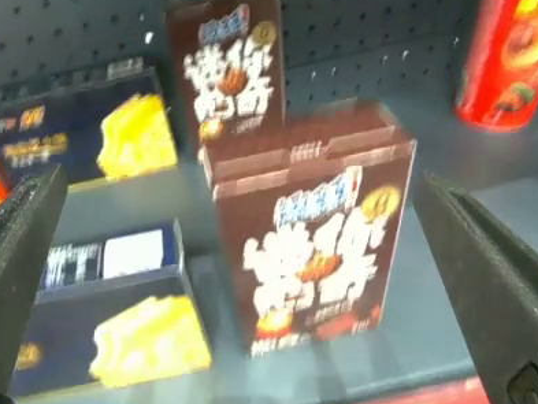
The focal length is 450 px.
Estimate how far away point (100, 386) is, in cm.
29.9
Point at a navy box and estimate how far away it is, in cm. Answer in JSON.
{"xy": [114, 336], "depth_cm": 25.5}
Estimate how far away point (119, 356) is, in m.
0.272
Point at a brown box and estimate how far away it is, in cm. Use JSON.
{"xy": [308, 178], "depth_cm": 19.5}
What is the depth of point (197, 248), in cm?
37.1
